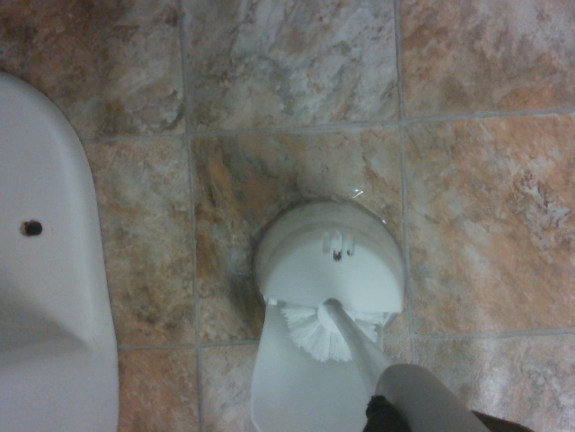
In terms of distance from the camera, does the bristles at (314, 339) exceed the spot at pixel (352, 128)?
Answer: No
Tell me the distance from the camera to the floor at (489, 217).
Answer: 48.7 cm
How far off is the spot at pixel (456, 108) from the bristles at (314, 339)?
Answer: 24.2 cm
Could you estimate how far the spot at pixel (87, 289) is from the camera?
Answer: 49.7 cm
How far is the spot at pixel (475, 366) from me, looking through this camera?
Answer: 48.9 cm
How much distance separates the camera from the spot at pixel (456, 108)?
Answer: 48.8 cm
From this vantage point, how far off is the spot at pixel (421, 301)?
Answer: 49.3 cm
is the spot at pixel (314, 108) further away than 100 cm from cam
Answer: No
